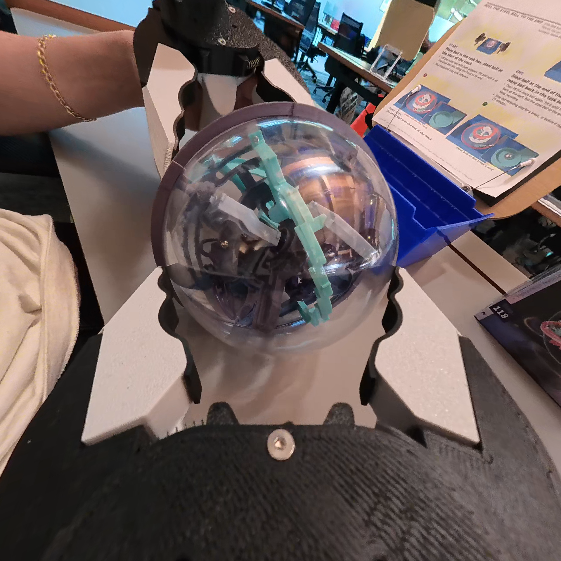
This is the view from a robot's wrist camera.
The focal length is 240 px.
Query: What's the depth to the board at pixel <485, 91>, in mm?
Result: around 401 mm
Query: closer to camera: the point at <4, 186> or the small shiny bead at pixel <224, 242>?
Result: the small shiny bead at pixel <224, 242>
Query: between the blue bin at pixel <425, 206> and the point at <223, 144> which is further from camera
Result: the blue bin at pixel <425, 206>
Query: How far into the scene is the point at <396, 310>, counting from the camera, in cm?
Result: around 9.4 cm
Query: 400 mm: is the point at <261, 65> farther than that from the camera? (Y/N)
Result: N
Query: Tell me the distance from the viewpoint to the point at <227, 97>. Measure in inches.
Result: around 7.7 in
